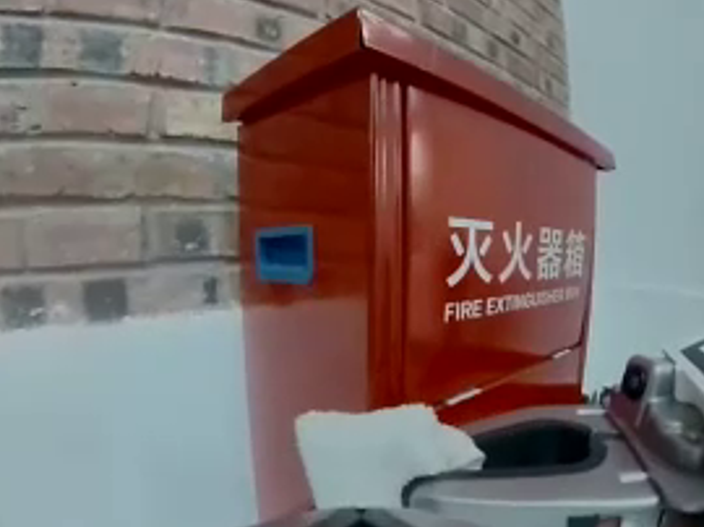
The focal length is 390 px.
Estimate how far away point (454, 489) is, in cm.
15.2
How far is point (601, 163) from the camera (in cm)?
35.8
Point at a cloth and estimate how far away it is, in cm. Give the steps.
Pixel: (371, 450)
Opposite edges: (302, 463), (479, 450)
Size in the image = sqrt((479 - 302)^2 + (463 - 450)^2) = 177 px
True size: about 8.1 cm
Depth = focal length * true size / size in the image = 390 * 8.1 / 177 = 17.8 cm
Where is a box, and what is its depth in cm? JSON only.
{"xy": [413, 272], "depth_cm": 21.7}
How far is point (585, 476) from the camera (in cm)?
14.2
